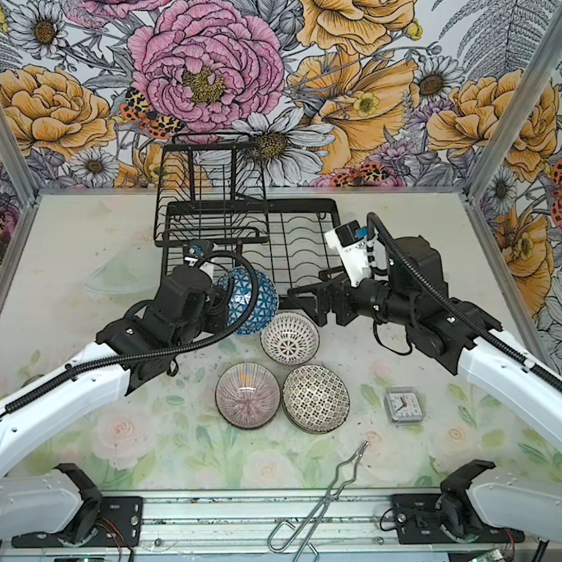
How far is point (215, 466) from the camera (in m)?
0.811
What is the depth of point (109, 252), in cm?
112.0
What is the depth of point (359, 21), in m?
0.939
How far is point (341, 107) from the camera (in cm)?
109.1
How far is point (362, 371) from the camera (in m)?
0.925
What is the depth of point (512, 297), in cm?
108.6
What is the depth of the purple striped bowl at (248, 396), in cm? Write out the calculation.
Opposite edges: (218, 381), (277, 410)
True size ≈ 11.6 cm
Size in pixels = √((277 - 218)² + (410 - 381)²) = 66 px
Focal length ≈ 470 px
Depth = focal length · true size / size in pixels = 470 · 11.6 / 66 = 82.6 cm
